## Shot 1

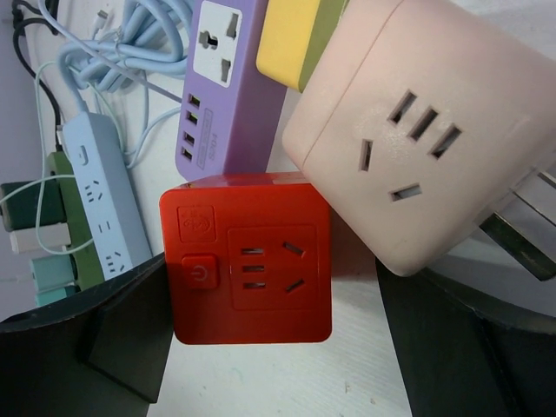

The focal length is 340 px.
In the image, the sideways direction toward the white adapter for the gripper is right.
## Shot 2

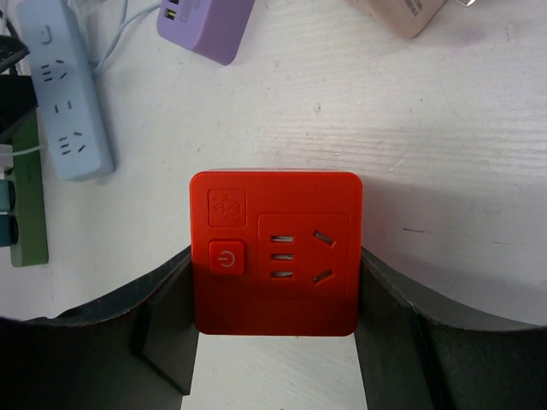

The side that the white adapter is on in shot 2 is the left.
